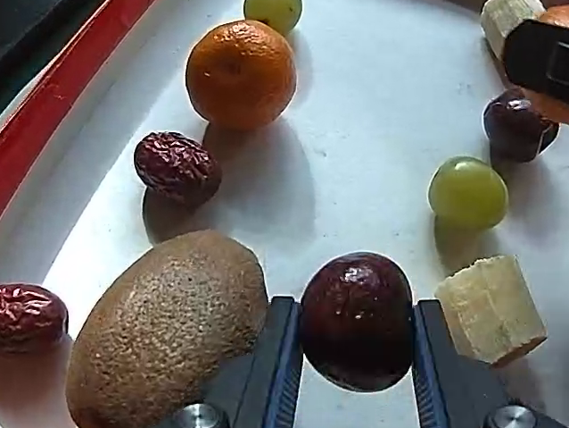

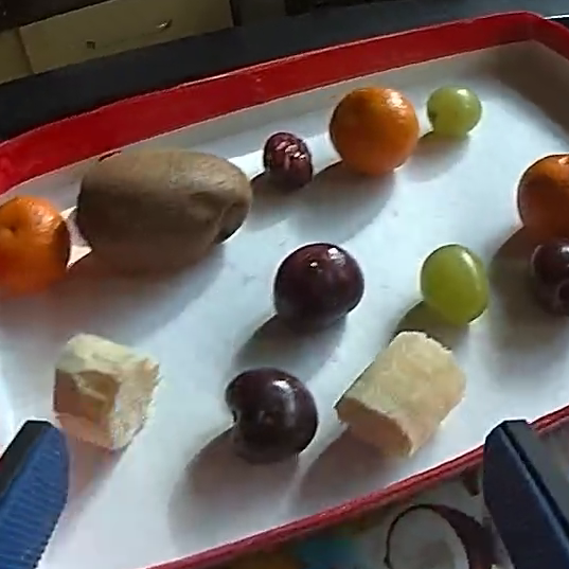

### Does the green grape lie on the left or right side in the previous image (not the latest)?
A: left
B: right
B

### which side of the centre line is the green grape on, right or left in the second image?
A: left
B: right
B

